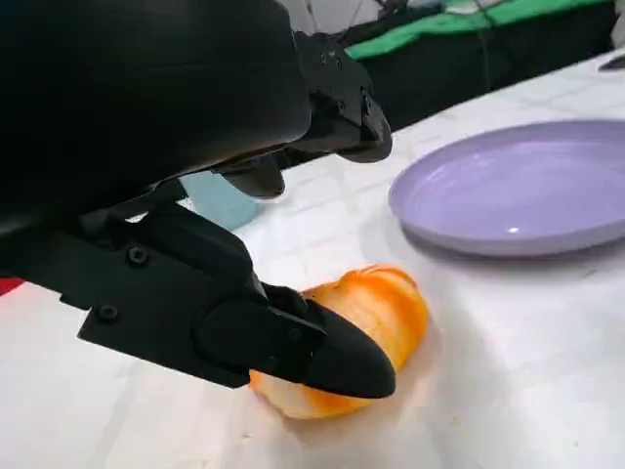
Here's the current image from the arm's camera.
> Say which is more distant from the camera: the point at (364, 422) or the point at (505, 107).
The point at (505, 107)
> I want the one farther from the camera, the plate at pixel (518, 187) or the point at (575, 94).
The point at (575, 94)
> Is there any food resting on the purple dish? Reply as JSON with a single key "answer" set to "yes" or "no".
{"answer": "no"}
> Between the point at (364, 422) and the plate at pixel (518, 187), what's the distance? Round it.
22 centimetres
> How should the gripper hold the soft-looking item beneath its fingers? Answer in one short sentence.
Grip it gently around its sides so it doesn't get squashed.
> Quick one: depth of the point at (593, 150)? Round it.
30 centimetres
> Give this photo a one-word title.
Grasping
